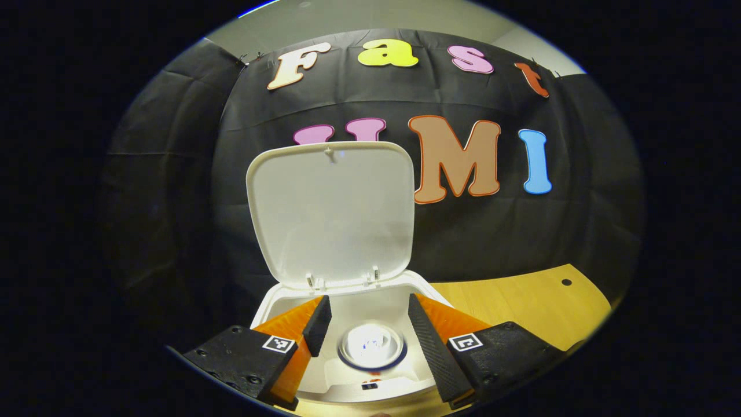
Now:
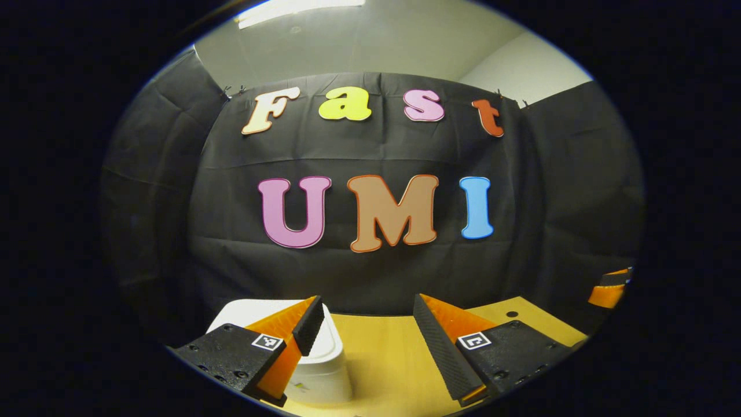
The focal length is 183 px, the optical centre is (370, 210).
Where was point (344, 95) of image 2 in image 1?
[383, 45]
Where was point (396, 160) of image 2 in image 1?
[455, 104]
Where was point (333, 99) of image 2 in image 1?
[372, 49]
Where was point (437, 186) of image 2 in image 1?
[500, 134]
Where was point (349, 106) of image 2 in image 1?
[392, 54]
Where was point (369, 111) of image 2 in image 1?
[416, 59]
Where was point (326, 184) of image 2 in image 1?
[381, 126]
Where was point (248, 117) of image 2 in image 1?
[273, 74]
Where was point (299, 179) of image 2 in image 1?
[346, 123]
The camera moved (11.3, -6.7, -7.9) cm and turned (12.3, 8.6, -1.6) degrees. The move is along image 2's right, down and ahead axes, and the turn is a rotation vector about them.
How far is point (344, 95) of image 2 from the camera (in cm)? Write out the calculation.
Same point in image 1: (383, 45)
Lens distortion: too large to triangulate
Depth ≈ 68.2 cm
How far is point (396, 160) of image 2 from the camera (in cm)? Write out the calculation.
Same point in image 1: (455, 104)
Lens distortion: too large to triangulate
Depth ≈ 64.9 cm
